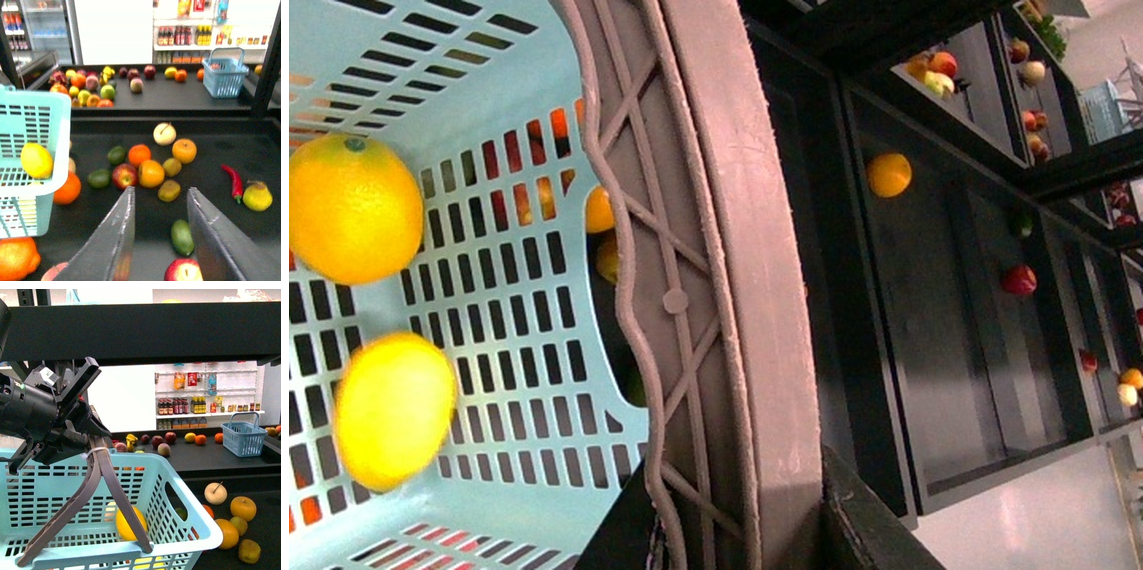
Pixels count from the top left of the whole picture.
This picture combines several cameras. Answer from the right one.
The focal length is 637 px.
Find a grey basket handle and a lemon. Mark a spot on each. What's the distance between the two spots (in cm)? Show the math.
Grey basket handle: at (721, 351), depth ~ 8.1 cm
Lemon: at (393, 412), depth ~ 30.6 cm
Offset across the image ~ 14.9 cm
Depth offset = 30.6 - 8.1 = 22.5 cm
Straight-line distance = sqrt(offset across the image**2 + depth offset**2) = sqrt(14.9**2 + 22.5**2) = 27.0 cm
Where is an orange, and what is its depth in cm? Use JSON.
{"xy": [350, 205], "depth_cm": 28.2}
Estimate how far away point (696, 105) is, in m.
0.081
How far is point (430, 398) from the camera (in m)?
0.318
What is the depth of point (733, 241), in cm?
8.0
